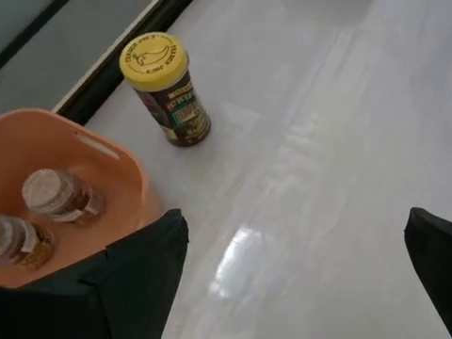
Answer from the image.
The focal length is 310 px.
Looking at a transparency of this image from the side where it reads correctly, is the orange bin at <30, 140> to the left or right?
a: left
b: right
a: left
A person stands in front of the camera, facing it. Which of their hands, left or right, is farther from the yellow lid?
a: left
b: right
a: left
With pixel columns counted from the left edge, is the centre column minus the yellow lid's column positive or negative?
a: negative
b: positive
b: positive
